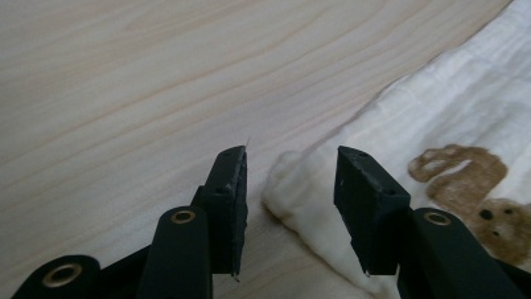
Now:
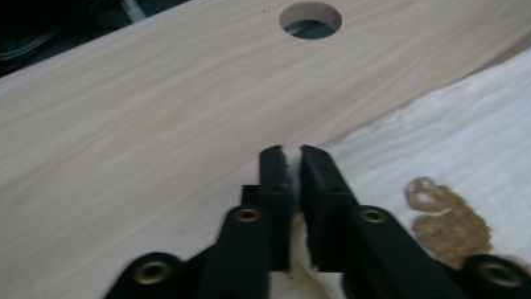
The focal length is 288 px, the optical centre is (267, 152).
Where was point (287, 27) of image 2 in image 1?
out of view
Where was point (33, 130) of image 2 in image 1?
out of view
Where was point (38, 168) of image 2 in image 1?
out of view
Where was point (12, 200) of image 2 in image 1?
out of view
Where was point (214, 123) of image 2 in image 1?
out of view
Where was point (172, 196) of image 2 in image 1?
[119, 6]
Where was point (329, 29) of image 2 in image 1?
out of view
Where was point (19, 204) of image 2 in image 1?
out of view
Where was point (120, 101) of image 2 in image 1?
out of view
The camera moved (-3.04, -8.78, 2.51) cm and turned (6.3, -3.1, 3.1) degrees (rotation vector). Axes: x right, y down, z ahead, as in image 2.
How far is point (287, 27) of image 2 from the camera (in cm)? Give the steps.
In image 1: out of view, so can't triangulate
Depth by eye ≈ 23.7 cm
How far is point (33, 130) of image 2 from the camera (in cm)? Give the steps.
In image 1: out of view, so can't triangulate
Depth by eye ≈ 18.8 cm
